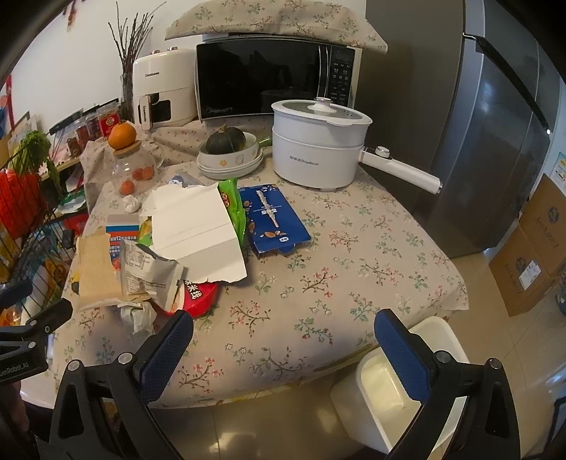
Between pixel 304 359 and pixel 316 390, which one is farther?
pixel 316 390

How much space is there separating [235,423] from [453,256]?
1007 mm

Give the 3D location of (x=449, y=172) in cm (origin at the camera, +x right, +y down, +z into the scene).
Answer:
(42.7, -19.5, 42.0)

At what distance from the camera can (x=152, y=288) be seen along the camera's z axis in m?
0.233

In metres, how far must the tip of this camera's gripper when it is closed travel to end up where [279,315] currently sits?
0.158

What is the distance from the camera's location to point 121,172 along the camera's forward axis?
16.33 inches

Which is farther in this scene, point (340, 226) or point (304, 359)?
point (340, 226)

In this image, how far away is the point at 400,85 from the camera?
49.5cm

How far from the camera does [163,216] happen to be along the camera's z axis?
0.301 meters

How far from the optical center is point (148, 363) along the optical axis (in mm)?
63

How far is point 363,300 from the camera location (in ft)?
0.974

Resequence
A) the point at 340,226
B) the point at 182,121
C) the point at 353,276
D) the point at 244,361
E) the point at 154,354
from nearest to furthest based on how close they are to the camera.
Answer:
the point at 154,354 → the point at 244,361 → the point at 353,276 → the point at 340,226 → the point at 182,121

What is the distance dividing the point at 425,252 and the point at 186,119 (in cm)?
75.9

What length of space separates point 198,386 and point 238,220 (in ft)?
0.753

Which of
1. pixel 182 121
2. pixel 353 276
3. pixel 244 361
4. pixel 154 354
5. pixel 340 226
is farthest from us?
pixel 182 121

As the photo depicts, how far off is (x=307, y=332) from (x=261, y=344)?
0.060 meters

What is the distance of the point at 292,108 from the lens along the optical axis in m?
0.426

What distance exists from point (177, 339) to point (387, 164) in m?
0.502

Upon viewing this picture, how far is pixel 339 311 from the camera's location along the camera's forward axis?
11.20 inches

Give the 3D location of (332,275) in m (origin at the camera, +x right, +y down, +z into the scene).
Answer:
(0.073, 0.042, 0.328)

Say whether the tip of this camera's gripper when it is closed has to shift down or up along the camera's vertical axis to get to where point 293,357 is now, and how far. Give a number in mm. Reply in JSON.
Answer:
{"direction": "down", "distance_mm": 96}

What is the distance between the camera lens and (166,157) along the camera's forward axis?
1.960 ft

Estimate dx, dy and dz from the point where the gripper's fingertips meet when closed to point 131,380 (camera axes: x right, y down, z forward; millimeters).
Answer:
(-56, 11, -77)

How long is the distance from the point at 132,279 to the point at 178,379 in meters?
0.138

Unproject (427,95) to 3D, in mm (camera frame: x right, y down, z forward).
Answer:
(409, -436, 406)

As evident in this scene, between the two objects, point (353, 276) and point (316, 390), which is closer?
point (353, 276)

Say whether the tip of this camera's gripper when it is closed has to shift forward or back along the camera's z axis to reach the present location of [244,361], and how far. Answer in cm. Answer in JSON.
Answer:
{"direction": "forward", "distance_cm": 10.2}
